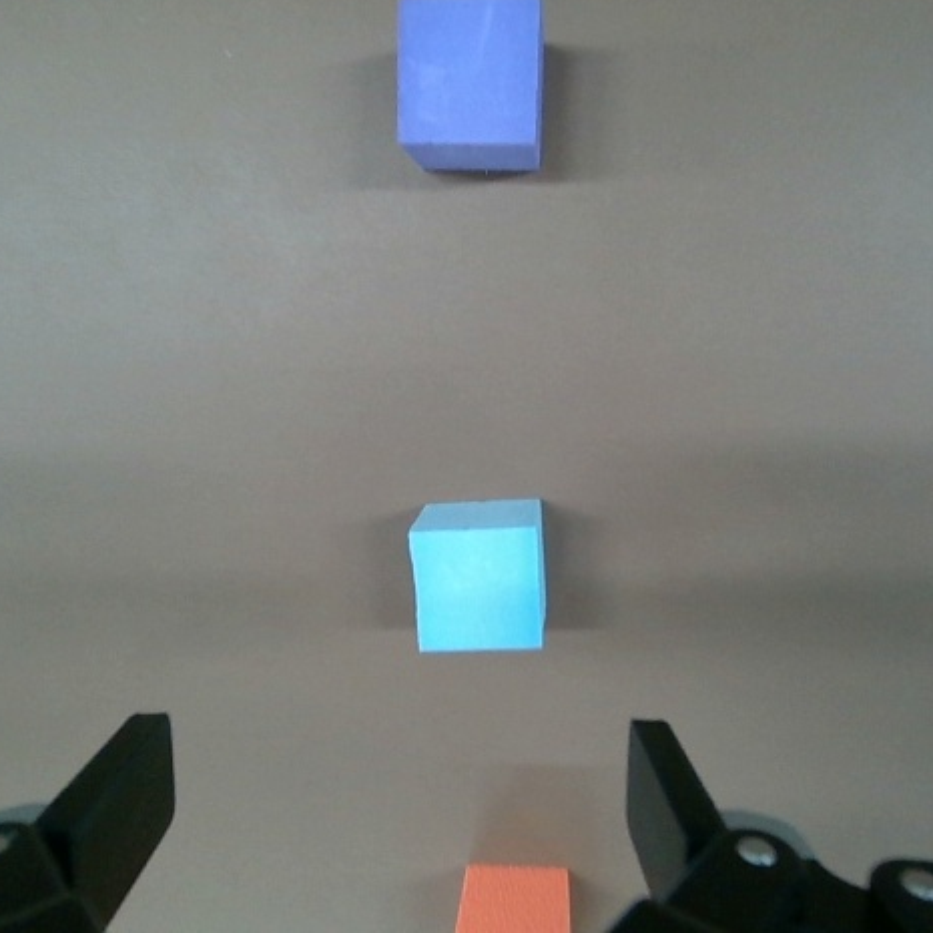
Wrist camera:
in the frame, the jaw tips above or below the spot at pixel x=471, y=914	above
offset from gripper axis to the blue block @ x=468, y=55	0.02 metres right, 0.21 metres up
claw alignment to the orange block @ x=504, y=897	0.04 metres right, 0.22 metres down
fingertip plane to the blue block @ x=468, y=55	0.19 metres
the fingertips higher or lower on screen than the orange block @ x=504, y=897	higher
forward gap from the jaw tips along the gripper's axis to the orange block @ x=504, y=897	0.24 metres
